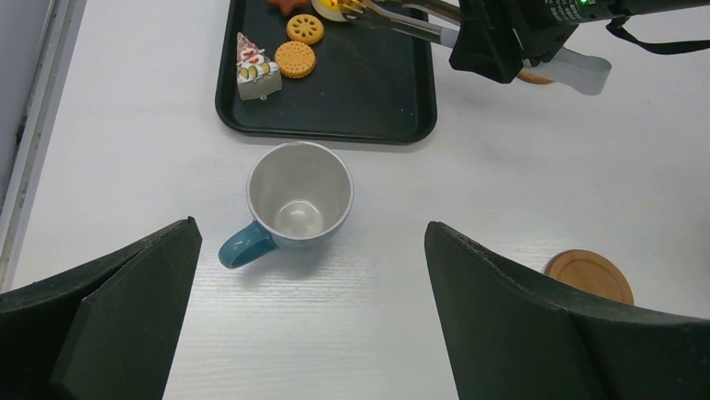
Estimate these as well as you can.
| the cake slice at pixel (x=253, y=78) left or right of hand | Left |
